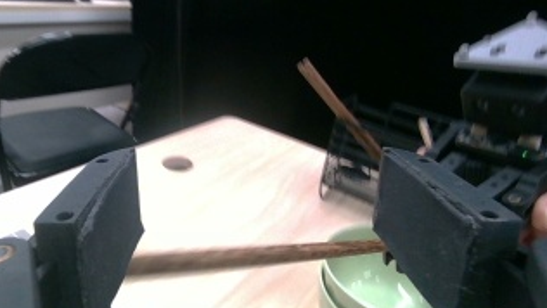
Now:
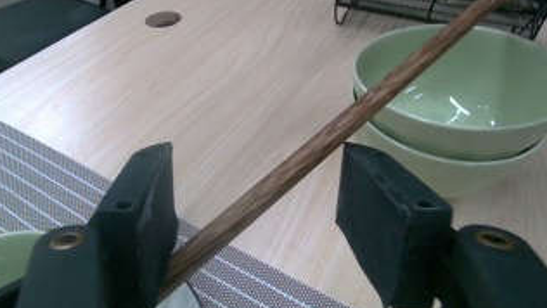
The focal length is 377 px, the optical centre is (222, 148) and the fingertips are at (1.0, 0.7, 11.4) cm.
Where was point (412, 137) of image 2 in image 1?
out of view
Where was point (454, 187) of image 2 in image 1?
out of view
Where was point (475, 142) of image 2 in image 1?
out of view
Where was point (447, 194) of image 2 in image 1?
out of view
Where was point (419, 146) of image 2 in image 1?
out of view
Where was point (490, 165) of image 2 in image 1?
out of view
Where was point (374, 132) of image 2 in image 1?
[333, 307]
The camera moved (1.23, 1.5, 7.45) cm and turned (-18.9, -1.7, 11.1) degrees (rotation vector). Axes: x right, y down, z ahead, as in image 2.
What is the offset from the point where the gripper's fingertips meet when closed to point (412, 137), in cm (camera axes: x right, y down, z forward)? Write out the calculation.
In image 1: out of view, so can't triangulate
Depth by eye ≈ 21.9 cm
Right of the camera ≈ 11.2 cm
Down from the camera ≈ -0.6 cm
Offset = (right, down, depth) - fingertips = (11.2, -0.6, 21.9) - (1.0, 0.7, 11.4) = (10.2, -1.3, 10.5) cm
Would the fingertips close on that exact spot? no
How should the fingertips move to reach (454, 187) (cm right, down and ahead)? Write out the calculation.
In image 1: out of view, so can't triangulate
Depth by eye ≈ 23.6 cm
Right of the camera ≈ 14.7 cm
Down from the camera ≈ 2.5 cm
Offset = (right, down, depth) - fingertips = (14.7, 2.5, 23.6) - (1.0, 0.7, 11.4) = (13.7, 1.8, 12.2) cm
Would the fingertips close on that exact spot? no
